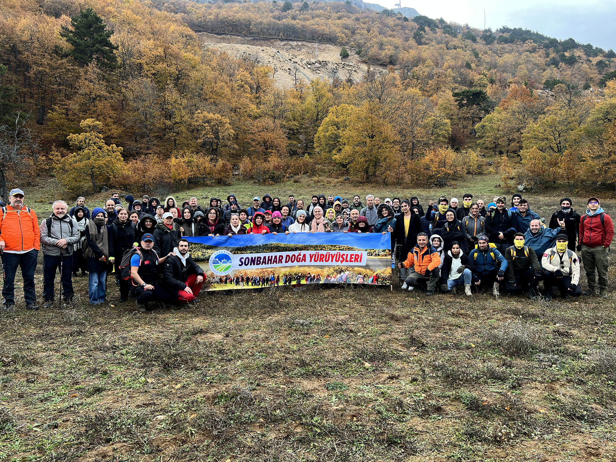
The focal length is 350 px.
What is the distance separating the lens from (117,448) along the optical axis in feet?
10.4

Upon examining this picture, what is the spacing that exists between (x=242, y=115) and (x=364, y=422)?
5541 centimetres

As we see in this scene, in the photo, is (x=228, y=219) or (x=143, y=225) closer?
(x=143, y=225)

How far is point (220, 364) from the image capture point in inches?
192

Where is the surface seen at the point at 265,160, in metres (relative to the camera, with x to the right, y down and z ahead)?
(-5.64, -9.53, 47.12)

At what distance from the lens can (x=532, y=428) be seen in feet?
11.4

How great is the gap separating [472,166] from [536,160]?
874 cm

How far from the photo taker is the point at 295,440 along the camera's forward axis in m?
3.32

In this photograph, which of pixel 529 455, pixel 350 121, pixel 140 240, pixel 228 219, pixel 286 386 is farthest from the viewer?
pixel 350 121

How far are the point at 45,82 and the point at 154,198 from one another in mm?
48172

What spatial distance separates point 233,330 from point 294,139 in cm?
5725

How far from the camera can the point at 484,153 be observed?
5884 centimetres

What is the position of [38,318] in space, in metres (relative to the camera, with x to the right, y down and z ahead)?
(-4.94, 1.60, 6.40)

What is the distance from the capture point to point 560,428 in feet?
11.4

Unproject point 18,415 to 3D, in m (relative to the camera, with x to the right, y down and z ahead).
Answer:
(-3.01, 1.91, 3.63)

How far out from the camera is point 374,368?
4.77m

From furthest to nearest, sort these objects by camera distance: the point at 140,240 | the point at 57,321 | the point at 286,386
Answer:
the point at 140,240 > the point at 57,321 > the point at 286,386

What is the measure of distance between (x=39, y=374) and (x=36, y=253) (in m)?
3.49

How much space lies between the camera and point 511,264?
7.94 m

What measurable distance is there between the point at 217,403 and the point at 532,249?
24.1 ft

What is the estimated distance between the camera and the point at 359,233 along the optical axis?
876cm

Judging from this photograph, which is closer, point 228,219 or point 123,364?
point 123,364
